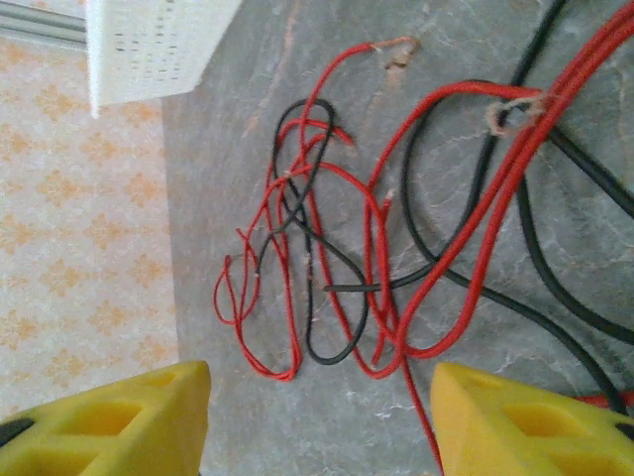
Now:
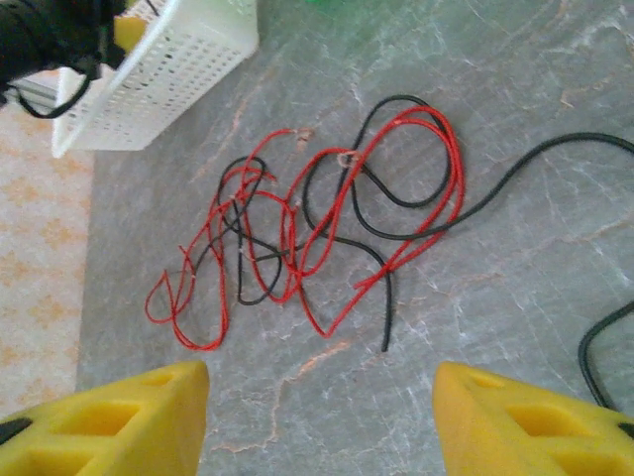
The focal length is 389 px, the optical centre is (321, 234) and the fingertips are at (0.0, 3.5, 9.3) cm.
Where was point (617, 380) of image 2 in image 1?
out of view
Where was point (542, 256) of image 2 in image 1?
out of view
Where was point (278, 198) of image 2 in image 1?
[357, 181]
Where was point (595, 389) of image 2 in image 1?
out of view
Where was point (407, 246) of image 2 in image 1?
out of view
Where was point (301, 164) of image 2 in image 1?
[396, 112]
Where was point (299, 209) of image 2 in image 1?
[395, 204]
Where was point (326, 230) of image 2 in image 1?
[456, 264]
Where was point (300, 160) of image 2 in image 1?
[394, 104]
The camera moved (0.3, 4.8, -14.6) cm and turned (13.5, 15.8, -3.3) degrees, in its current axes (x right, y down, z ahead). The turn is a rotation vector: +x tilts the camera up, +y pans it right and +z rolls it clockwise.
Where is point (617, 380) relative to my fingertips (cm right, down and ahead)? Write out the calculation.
Same point in image 1: out of view, so can't triangulate
Depth by eye ≈ 16.5 cm
Right of the camera ≈ 12.7 cm
Down from the camera ≈ 6.3 cm
Offset = (right, down, depth) - fingertips = (12.7, 6.3, 16.5) - (0.0, 3.5, 9.3) = (12.7, 2.8, 7.2) cm
Between the fingers? no
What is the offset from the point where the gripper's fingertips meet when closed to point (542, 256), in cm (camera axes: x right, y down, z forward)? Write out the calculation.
Same point in image 1: out of view, so can't triangulate
Depth by eye ≈ 19.2 cm
Right of the camera = (x - centre x) · depth / focal length = (542 - 321) · 19.2 / 389 = 10.9 cm
Down from the camera = (y - centre y) · depth / focal length = (256 - 234) · 19.2 / 389 = 1.1 cm
Offset = (right, down, depth) - fingertips = (10.9, 1.1, 19.2) - (0.0, 3.5, 9.3) = (10.9, -2.4, 9.9) cm
Between the fingers? no
